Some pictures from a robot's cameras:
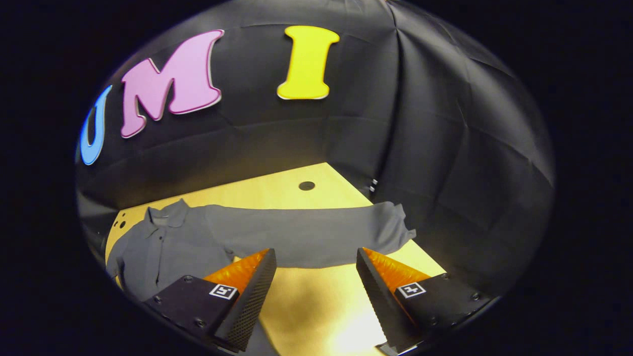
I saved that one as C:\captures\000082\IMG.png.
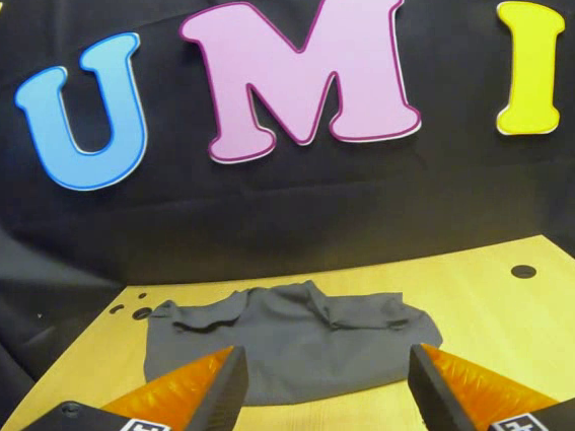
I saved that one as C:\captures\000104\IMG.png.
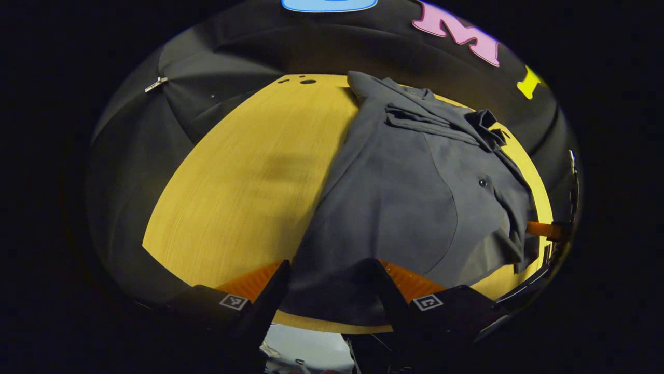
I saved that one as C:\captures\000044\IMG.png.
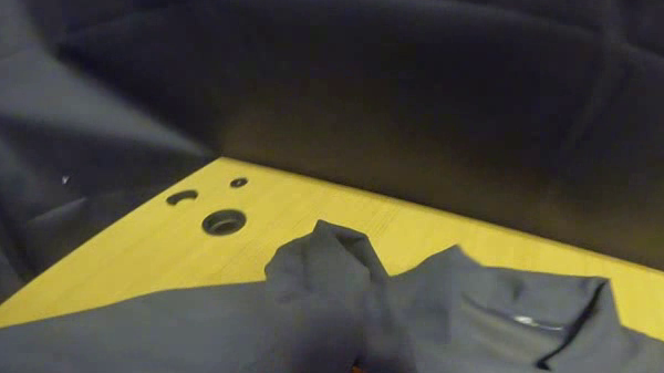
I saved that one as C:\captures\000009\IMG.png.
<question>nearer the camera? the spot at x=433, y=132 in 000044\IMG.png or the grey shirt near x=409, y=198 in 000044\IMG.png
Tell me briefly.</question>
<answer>Closer: the grey shirt near x=409, y=198 in 000044\IMG.png</answer>
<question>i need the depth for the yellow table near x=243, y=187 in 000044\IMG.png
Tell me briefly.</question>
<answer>I'd estimate 201 mm.</answer>
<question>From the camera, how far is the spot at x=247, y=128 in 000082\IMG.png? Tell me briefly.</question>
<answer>That's 436 mm.</answer>
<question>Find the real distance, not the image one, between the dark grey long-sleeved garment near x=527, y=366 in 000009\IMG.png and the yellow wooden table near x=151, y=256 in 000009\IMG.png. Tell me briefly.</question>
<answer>That's roughly 377 mm.</answer>
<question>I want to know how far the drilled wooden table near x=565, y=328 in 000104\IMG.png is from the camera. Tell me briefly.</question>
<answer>339 mm from the camera.</answer>
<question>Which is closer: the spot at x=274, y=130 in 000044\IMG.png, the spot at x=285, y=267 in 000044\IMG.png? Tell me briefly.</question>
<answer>Should be the spot at x=285, y=267 in 000044\IMG.png.</answer>
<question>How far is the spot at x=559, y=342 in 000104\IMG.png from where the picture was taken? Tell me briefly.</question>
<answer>Maybe 320 mm.</answer>
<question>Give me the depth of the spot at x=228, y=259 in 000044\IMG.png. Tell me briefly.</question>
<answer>About 144 mm.</answer>
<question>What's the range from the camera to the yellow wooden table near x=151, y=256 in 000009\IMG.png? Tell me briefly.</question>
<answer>It's about 344 mm away.</answer>
